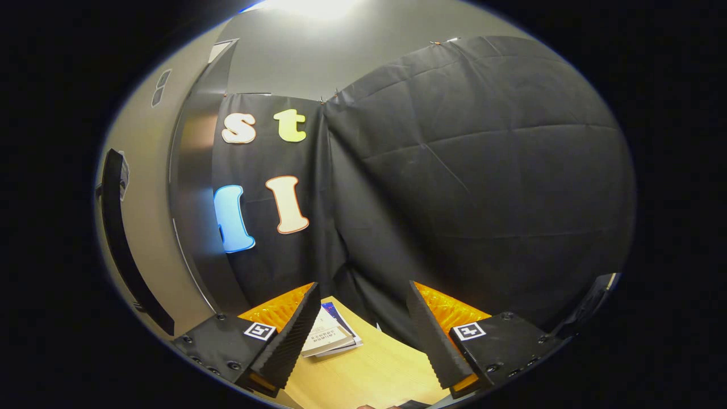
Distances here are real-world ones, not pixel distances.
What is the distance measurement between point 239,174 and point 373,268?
0.805m

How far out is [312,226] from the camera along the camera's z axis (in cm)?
91.5

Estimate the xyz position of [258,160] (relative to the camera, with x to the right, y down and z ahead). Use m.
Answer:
(-0.522, -0.270, 0.746)

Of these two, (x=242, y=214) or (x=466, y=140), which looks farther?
(x=242, y=214)

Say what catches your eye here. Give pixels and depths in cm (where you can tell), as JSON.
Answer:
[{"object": "black handle", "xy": [122, 238]}, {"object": "black cloth wall", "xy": [483, 187], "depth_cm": 44.7}, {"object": "wooden table", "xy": [369, 369]}, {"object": "booklet", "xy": [329, 336], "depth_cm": 38.5}]

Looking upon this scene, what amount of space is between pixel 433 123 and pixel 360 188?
47.0 cm

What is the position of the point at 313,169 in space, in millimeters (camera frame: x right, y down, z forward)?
(-295, -254, 974)

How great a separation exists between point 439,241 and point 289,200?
2.321ft

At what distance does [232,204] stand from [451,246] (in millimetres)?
846

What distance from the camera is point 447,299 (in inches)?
4.02

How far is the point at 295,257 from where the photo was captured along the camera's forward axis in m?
0.810

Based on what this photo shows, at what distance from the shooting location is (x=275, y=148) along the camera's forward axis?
2.702 ft

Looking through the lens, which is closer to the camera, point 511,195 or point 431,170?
point 511,195

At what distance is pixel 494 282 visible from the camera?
0.438 m

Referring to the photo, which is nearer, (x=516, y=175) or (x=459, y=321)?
(x=459, y=321)

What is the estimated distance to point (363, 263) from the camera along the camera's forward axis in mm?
858

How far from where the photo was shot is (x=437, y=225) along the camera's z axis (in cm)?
58.1

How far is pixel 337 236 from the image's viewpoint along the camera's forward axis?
37.56 inches
